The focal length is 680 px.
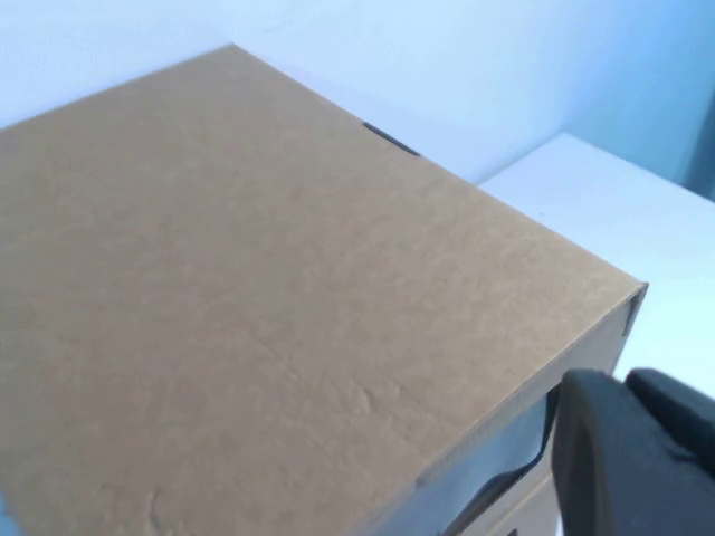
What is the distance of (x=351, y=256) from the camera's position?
324mm

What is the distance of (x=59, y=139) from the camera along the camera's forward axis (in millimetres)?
402

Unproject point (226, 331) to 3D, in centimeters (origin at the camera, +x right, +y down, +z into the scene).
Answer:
(-5.4, 2.4, 29.0)

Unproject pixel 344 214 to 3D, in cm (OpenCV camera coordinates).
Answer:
(-0.4, -3.0, 34.6)

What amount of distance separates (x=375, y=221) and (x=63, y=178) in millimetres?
173

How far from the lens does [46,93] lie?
42.2 cm

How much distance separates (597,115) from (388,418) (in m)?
0.770

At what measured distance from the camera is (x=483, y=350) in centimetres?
28.4

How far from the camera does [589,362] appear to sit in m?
0.315

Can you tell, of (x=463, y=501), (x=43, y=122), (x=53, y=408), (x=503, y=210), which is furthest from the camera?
(x=43, y=122)

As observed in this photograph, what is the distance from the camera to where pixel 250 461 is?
0.805ft

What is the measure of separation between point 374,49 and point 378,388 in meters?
0.399

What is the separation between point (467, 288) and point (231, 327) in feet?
0.350

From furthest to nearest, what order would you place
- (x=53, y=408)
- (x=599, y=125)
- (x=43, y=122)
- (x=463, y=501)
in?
1. (x=599, y=125)
2. (x=43, y=122)
3. (x=463, y=501)
4. (x=53, y=408)

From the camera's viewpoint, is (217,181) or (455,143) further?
(455,143)

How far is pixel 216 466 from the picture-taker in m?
0.244

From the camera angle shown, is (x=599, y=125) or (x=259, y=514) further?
(x=599, y=125)

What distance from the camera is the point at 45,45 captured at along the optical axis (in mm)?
408

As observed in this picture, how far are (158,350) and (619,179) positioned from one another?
714 millimetres

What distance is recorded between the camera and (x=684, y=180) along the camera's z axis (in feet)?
4.080

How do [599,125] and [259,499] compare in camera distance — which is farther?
[599,125]

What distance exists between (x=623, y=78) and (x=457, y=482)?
78.1cm

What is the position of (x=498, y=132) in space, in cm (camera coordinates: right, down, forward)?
(16.7, -16.3, 78.0)
